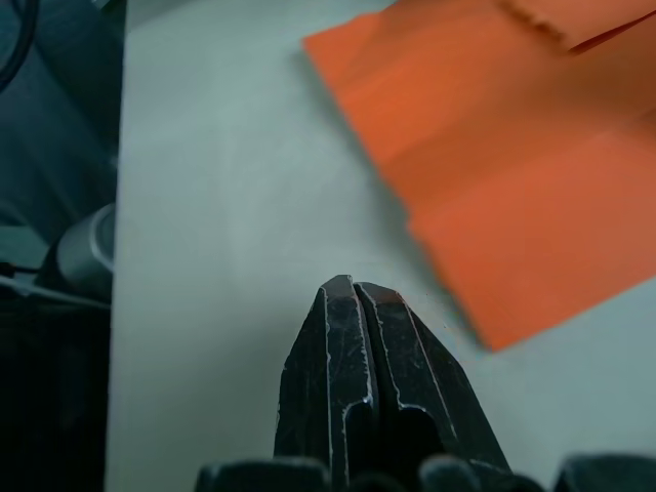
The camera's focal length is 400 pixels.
How far from the camera would you say the spot at pixel (x=293, y=212) is? Round it. -> Roughly 5 inches.
Which one is less deep in the scene, the spot at pixel (x=179, y=165) or the spot at pixel (x=315, y=338)? -> The spot at pixel (x=315, y=338).
The spot at pixel (x=287, y=394) nearer to the lens than the spot at pixel (x=513, y=420)? Yes or no? -> Yes.
Work out how far the spot at pixel (x=287, y=394) is from the spot at pixel (x=513, y=420). Round it. -> Roughly 2 inches.
Determine whether the spot at pixel (x=265, y=188) is positioned farther from the camera than the spot at pixel (x=350, y=16). Yes or no? -> No.
I need the actual distance from the spot at pixel (x=315, y=338) to the spot at pixel (x=293, y=212), not the on-screen one. Round it. -> Roughly 3 inches.
